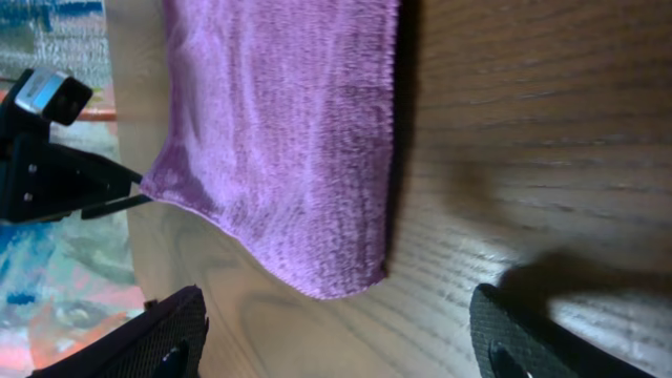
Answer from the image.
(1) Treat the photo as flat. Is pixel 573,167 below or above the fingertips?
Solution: Pixel 573,167 appears above the fingertips in the photo.
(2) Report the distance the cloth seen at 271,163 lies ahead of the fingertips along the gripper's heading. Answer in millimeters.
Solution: 104 millimeters.
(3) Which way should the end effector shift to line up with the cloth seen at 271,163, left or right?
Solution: Looks like left.
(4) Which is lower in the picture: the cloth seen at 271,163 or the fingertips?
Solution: The fingertips are lower in the picture.
